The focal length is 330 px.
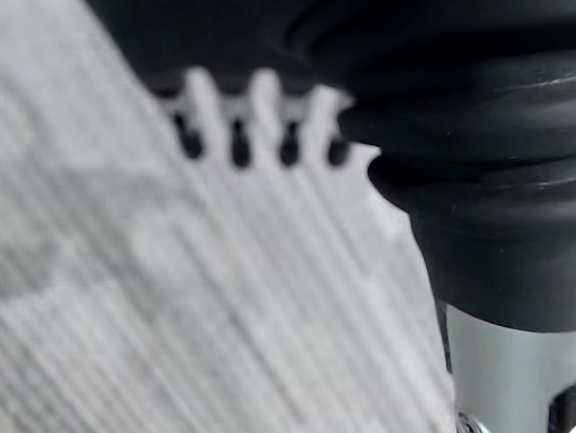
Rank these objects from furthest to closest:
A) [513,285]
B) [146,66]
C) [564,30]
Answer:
[146,66], [513,285], [564,30]

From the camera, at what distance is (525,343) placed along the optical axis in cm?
7.6

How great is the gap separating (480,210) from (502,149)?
12mm

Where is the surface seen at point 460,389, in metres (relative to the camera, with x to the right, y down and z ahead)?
(0.050, 0.050, 0.096)

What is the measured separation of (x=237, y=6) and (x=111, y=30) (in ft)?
0.12

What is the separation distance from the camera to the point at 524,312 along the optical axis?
2.85 inches

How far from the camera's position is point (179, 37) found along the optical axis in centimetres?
8.8

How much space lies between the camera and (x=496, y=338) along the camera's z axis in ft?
0.26

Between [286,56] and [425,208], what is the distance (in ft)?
0.18

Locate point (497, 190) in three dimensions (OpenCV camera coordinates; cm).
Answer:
(3.9, -0.5, 6.3)

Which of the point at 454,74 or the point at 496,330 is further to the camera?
the point at 496,330

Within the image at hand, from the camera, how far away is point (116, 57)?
25.4 centimetres

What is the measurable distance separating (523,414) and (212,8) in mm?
124

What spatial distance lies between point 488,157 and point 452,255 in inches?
1.04

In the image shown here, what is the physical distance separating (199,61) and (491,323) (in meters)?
0.10

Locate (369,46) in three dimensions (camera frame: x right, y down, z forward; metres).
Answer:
(0.015, -0.032, 0.063)

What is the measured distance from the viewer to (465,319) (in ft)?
0.28

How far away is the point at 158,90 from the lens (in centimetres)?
10.7

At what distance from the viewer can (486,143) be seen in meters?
0.06

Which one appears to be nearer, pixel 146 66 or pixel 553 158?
pixel 553 158

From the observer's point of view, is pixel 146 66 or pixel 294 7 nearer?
pixel 294 7

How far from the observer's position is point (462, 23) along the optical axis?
52mm

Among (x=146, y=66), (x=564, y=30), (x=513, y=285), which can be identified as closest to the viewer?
(x=564, y=30)
